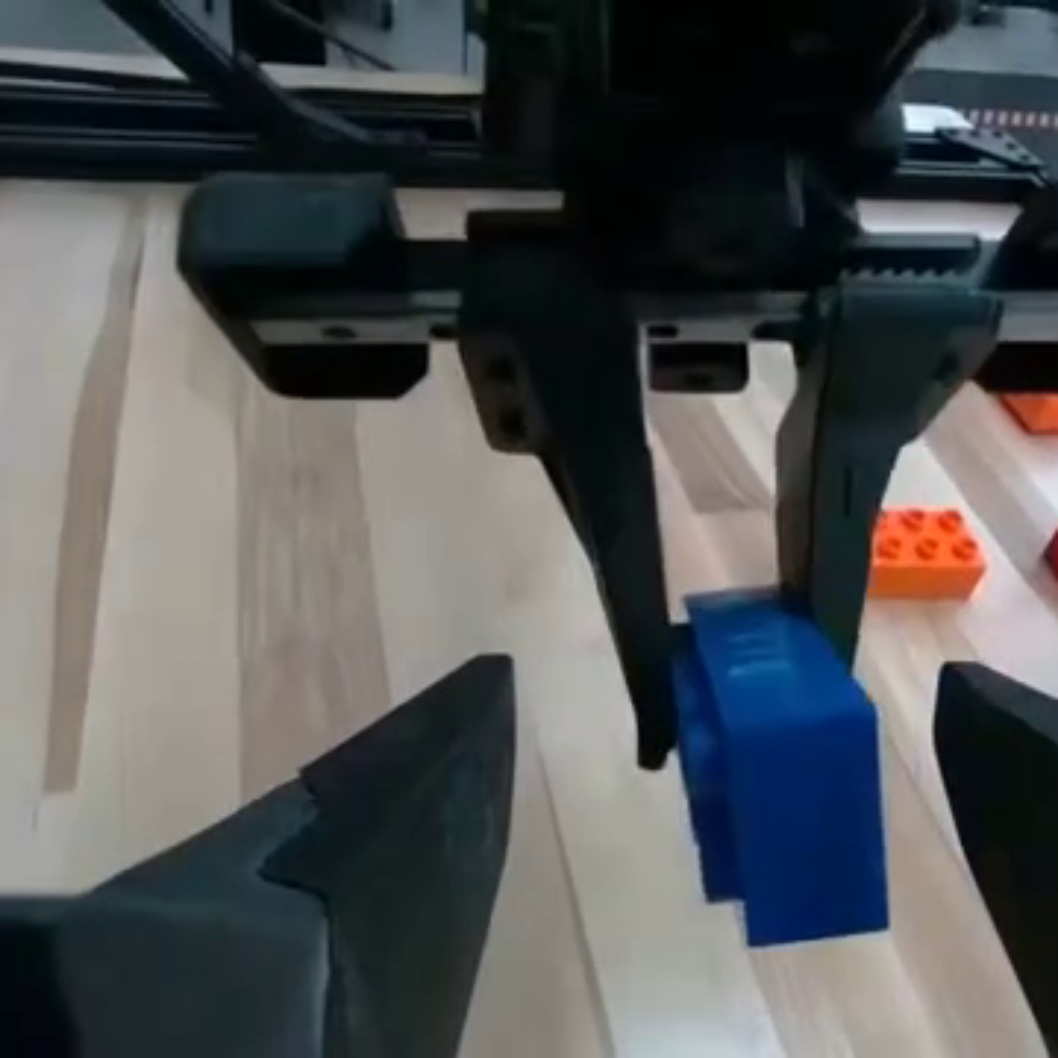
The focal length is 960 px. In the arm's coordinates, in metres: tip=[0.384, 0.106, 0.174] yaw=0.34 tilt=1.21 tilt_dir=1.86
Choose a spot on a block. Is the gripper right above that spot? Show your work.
Block: pixel (786, 771)
Where the gripper would land: (713, 780)
Offset right in the image ≈ 0.009 m
Offset up in the image ≈ 0.001 m
Image right, in the arm's axes = (cos(yaw), sin(yaw)) = (cos(0.34), sin(0.34)) = (0.943, 0.333)
Image up, in the arm's axes = (-sin(yaw), cos(yaw)) = (-0.333, 0.943)
Move = offset right · image right + offset up · image up = 0.009 · (0.943, 0.333) + 0.001 · (-0.333, 0.943) = (0.008, 0.004) m
Target = tip + move = (0.384, 0.106) + (0.008, 0.004) = (0.392, 0.110) m
Length of the move = √(0.008² + 0.004²) = 0.009 m
Lined up (within 0.02 m)? 0.009 < 0.02, so yes
